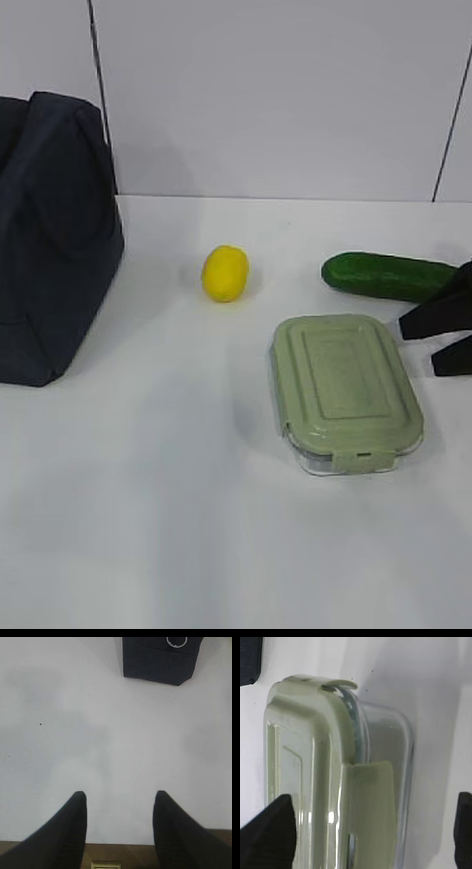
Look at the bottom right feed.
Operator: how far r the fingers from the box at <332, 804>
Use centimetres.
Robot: 2.9 cm.
